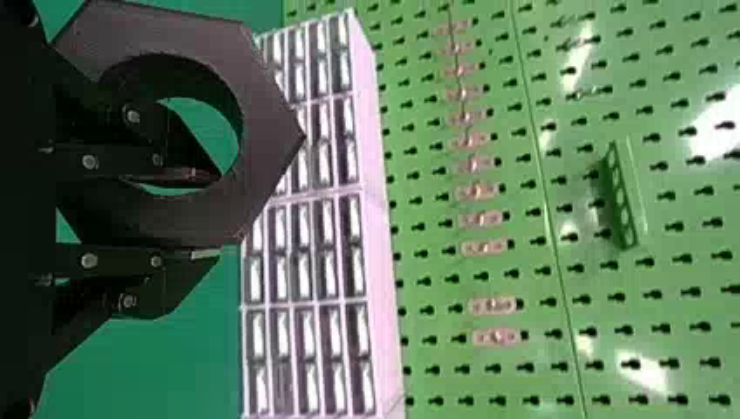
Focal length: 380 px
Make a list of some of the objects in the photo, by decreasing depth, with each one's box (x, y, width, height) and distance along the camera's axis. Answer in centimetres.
1. white storage rack: [241, 10, 164, 409], 55.4 cm
2. green metal bracket: [604, 140, 44, 110], 53.8 cm

